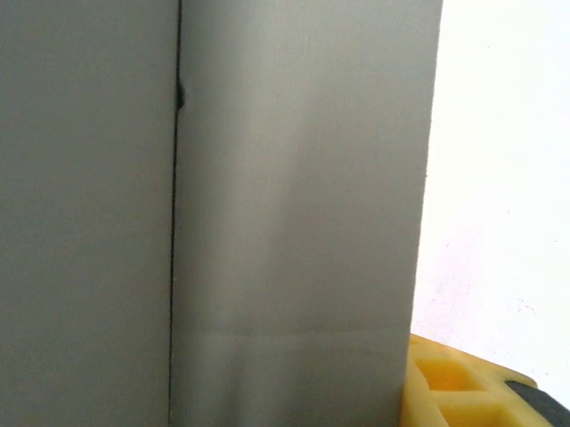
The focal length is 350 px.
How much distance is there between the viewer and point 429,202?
263mm

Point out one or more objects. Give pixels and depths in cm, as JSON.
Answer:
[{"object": "paper box", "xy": [294, 213], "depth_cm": 5.6}]

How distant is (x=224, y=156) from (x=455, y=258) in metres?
0.217

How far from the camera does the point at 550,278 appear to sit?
0.614ft

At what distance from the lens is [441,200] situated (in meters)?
0.257

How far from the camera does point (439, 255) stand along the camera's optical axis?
0.238 m

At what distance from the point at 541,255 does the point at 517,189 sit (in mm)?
48

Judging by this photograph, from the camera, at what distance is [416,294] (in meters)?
0.236

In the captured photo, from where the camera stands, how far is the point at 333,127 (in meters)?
0.055

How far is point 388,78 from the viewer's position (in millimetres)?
55

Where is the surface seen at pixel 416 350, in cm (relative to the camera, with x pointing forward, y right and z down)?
(7.4, 2.9, 2.9)

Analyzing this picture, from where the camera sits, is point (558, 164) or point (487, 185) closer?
point (558, 164)

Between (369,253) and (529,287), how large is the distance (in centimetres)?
18.6

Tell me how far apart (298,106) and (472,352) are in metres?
0.201

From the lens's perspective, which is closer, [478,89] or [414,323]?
[414,323]

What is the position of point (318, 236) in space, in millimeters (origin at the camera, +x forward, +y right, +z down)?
(57, 6, 4)

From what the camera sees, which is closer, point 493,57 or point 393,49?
point 393,49

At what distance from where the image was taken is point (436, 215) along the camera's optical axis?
253 mm
